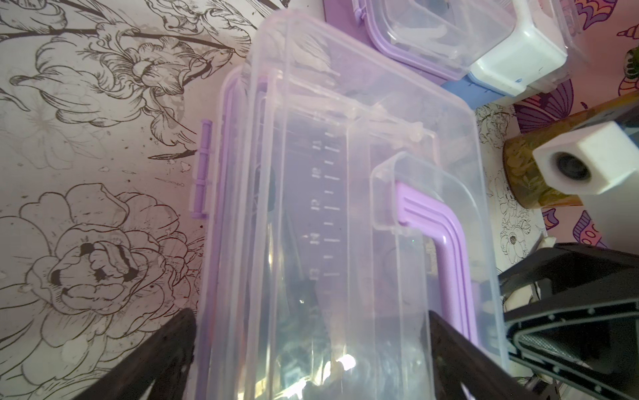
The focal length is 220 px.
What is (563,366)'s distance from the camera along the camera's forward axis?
4.99 inches

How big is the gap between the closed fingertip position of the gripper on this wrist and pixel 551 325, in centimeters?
13.9

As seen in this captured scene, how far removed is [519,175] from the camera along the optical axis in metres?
0.429

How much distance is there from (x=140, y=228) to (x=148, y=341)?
10.5cm

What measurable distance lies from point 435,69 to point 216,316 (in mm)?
290

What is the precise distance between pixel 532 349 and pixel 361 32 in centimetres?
25.9

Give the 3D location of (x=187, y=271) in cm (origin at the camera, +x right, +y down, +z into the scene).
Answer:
(-8.9, 5.1, 16.4)

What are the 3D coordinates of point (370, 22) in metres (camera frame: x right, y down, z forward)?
(0.056, -0.147, 0.202)

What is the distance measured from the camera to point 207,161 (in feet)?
0.587

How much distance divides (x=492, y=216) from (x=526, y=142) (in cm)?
16.3

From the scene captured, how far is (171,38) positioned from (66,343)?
0.213 meters

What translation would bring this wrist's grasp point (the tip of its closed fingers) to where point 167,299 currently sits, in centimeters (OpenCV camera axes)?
(-9.8, 1.7, 6.0)

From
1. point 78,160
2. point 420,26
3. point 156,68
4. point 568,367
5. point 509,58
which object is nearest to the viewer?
point 568,367

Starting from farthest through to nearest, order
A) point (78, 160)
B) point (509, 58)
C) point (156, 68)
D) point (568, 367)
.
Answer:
point (509, 58)
point (156, 68)
point (78, 160)
point (568, 367)

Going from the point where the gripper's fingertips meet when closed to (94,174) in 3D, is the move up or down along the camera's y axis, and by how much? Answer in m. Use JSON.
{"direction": "up", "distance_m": 0.064}

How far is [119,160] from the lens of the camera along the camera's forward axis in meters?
0.157

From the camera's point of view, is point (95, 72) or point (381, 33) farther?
point (381, 33)

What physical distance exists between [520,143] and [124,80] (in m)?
0.615

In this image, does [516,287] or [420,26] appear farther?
[420,26]

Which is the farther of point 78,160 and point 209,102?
point 209,102

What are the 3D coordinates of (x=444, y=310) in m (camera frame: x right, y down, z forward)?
(0.078, 0.062, 0.129)

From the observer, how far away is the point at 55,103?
0.479 ft

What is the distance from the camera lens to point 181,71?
0.612 feet

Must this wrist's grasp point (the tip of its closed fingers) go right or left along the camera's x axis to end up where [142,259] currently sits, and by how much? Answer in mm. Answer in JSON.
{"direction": "left", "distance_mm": 114}

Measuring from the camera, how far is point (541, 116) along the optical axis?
522 mm

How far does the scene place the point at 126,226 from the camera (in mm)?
152

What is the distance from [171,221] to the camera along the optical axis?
0.541 ft
